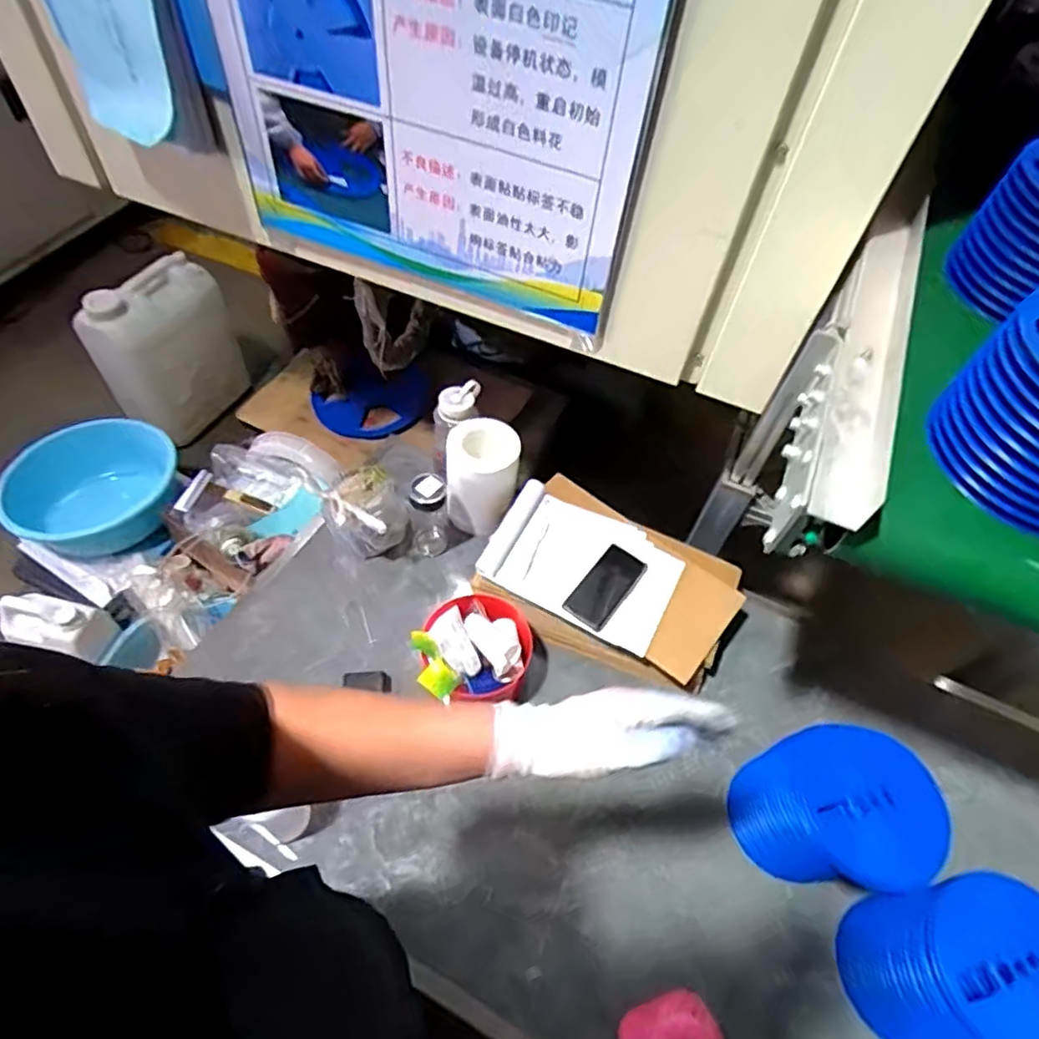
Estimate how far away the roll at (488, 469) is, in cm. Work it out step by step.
Opposite edges: (483, 417), (483, 537)
Physical size ≈ 22.6 cm
Apparent size = 537 - 417 = 120 px
Focal length ≈ 630 px
Distance from the camera = focal length · physical size / apparent size = 630 · 22.6 / 120 = 118.7 cm
